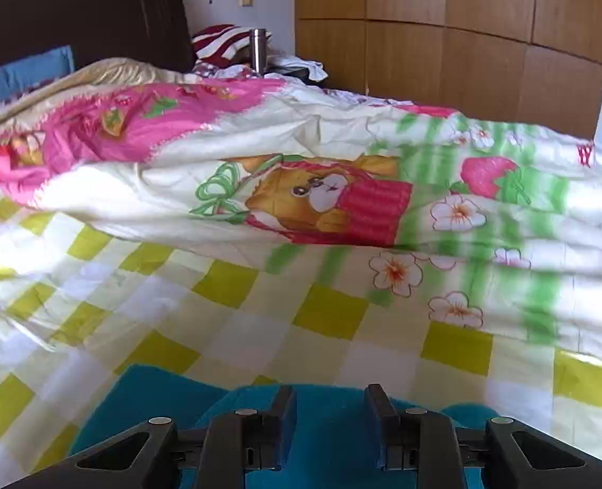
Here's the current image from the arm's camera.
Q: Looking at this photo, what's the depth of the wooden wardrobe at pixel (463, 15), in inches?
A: 61.7 in, roughly.
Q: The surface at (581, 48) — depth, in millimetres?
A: Around 1345 mm.
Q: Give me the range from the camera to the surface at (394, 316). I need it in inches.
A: That's 12.8 in.
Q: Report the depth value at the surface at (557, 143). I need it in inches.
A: Around 27.8 in.
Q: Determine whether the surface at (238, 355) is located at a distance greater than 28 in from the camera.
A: nope
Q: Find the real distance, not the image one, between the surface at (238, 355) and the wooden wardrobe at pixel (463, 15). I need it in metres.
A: They're about 1.937 m apart.
